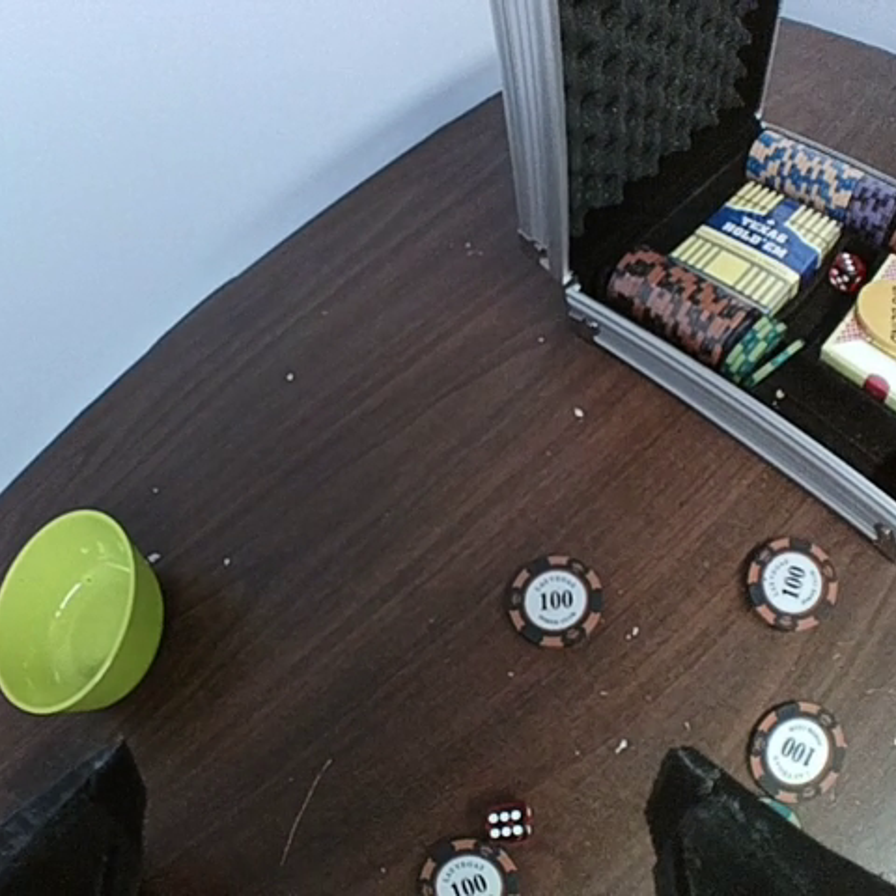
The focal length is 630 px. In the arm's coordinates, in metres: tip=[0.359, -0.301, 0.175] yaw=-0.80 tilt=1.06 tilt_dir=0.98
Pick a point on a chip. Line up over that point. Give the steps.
Chip: at (798, 742)
Spot straight below the gripper: (528, 817)
Gap right in the picture ≈ 0.109 m
Gap up in the picture ≈ 0.014 m
Picture right, in the arm's axes = (cos(yaw), sin(yaw)) = (cos(-0.80), sin(-0.80)) = (0.697, -0.717)
Picture up, in the arm's axes = (-sin(yaw), cos(yaw)) = (0.717, 0.697)
Move = gap right × picture right + gap up × picture up = 0.109 × (0.697, -0.717) + 0.014 × (0.717, 0.697) = (0.086, -0.068) m
Goal = tip + move = (0.359, -0.301) + (0.086, -0.068) = (0.445, -0.369) m
Length of the move = √(0.086² + (-0.068)²) = 0.110 m
Lined up to begin with (within 0.02 m)? 0.110 ≥ 0.02, so no
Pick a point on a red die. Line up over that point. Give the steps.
Red die: at (508, 822)
Spot straight below the gripper: (528, 817)
Gap right in the picture ≈ -0.008 m
Gap up in the picture ≈ -0.001 m
Picture right, in the arm's axes = (cos(yaw), sin(yaw)) = (cos(-0.80), sin(-0.80)) = (0.697, -0.717)
Picture up, in the arm's axes = (-sin(yaw), cos(yaw)) = (0.717, 0.697)
Move = gap right × picture right + gap up × picture up = -0.008 × (0.697, -0.717) + (-0.001) × (0.717, 0.697) = (-0.006, 0.005) m
Goal = tip + move = (0.359, -0.301) + (-0.006, 0.005) = (0.353, -0.296) m
Length of the move = √((-0.006)² + 0.005²) = 0.008 m
Lined up to begin with (within 0.02 m)? 0.008 < 0.02, so yes
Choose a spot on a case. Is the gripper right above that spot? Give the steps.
Case: at (631, 94)
Spot straight below the gripper: (528, 817)
Gap right in the picture ≈ 0.105 m
Gap up in the picture ≈ 0.282 m
Picture right, in the arm's axes = (cos(yaw), sin(yaw)) = (cos(-0.80), sin(-0.80)) = (0.697, -0.717)
Picture up, in the arm's axes = (-sin(yaw), cos(yaw)) = (0.717, 0.697)
Move = gap right × picture right + gap up × picture up = 0.105 × (0.697, -0.717) + 0.282 × (0.717, 0.697) = (0.275, 0.121) m
Goal = tip + move = (0.359, -0.301) + (0.275, 0.121) = (0.634, -0.180) m
Length of the move = √(0.275² + 0.121²) = 0.300 m
Lined up (within 0.02 m)? 0.300 ≥ 0.02, so no
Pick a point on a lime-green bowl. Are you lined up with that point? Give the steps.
Lime-green bowl: at (77, 616)
Spot straight below the gripper: (528, 817)
Gap right in the picture ≈ -0.250 m
Gap up in the picture ≈ 0.105 m
Picture right, in the arm's axes = (cos(yaw), sin(yaw)) = (cos(-0.80), sin(-0.80)) = (0.697, -0.717)
Picture up, in the arm's axes = (-sin(yaw), cos(yaw)) = (0.717, 0.697)
Move = gap right × picture right + gap up × picture up = -0.250 × (0.697, -0.717) + 0.105 × (0.717, 0.697) = (-0.099, 0.252) m
Goal = tip + move = (0.359, -0.301) + (-0.099, 0.252) = (0.260, -0.049) m
Length of the move = √((-0.099)² + 0.252²) = 0.271 m
Lined up (within 0.02 m)? 0.271 ≥ 0.02, so no
